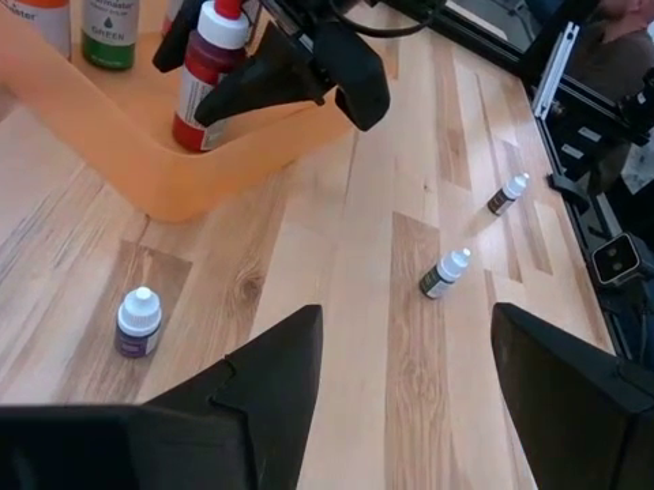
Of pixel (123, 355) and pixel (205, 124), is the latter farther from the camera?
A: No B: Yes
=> B: Yes
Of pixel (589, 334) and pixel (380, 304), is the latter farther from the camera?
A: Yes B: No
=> B: No
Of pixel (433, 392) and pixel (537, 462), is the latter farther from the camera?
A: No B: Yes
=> A: No
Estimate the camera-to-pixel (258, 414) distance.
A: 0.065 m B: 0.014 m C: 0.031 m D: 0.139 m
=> A: 0.065 m
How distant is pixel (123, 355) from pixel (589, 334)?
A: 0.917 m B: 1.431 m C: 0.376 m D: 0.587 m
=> C: 0.376 m
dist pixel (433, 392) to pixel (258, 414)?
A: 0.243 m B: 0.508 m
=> A: 0.243 m
